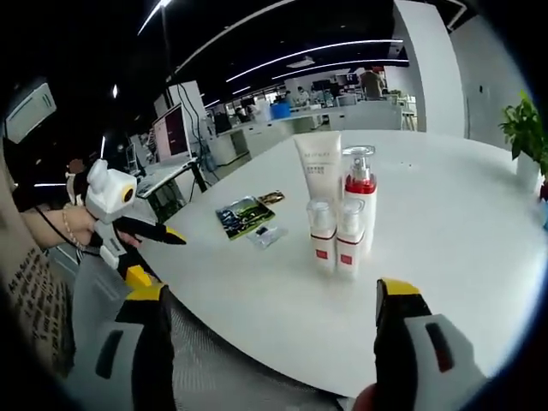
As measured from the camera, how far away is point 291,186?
518mm

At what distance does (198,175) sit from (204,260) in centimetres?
59.4

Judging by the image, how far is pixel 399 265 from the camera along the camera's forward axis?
0.687 feet

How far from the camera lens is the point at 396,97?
9.057ft

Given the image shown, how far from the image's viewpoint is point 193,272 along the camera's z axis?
31.3 cm

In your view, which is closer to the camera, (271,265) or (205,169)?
(271,265)

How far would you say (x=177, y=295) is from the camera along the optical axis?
0.876 feet

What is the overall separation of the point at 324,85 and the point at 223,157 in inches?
128.18

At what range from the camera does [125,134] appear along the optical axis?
1166 millimetres

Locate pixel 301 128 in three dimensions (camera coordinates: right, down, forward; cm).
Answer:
(49.9, -129.1, 286.9)

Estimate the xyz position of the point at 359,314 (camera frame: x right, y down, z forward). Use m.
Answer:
(0.107, 0.137, 0.173)

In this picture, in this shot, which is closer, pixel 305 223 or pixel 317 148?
pixel 317 148

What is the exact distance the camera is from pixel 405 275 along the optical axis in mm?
191

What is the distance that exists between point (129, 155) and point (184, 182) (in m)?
0.908

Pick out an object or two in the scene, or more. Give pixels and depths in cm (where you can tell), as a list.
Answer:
- tall white tube [319,175]: 22.2 cm
- small clear sachet [268,233]
- white round table [445,257]
- potted plant [525,128]
- red band [360,184]
- green packet [244,216]: 44.1 cm

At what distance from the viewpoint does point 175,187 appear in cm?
196.2

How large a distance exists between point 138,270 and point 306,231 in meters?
0.288

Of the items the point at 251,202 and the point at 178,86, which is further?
the point at 178,86
